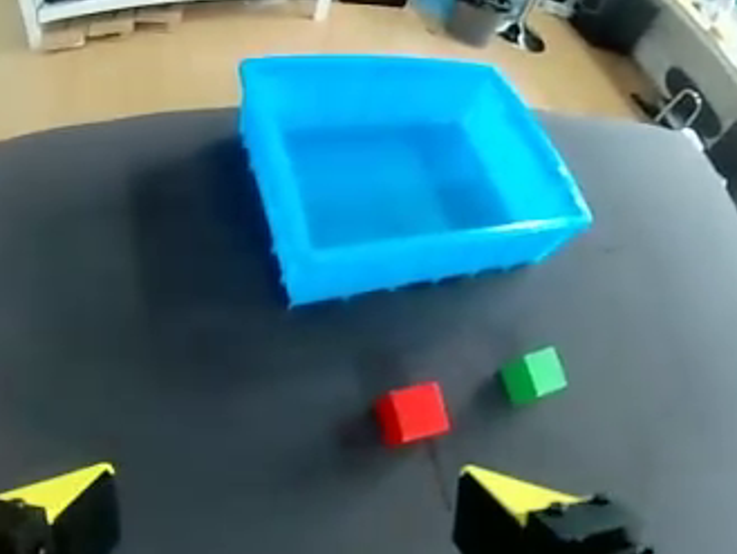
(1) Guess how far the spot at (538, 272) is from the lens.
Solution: 379 mm.
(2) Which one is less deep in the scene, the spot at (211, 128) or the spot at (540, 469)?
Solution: The spot at (540, 469) is closest.
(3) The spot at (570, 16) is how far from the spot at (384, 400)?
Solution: About 3037 mm.
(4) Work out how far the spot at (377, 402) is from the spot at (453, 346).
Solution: The distance is about 72 mm.
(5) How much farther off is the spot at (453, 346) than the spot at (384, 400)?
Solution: by 47 mm
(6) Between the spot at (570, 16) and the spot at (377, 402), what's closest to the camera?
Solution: Going with the spot at (377, 402).
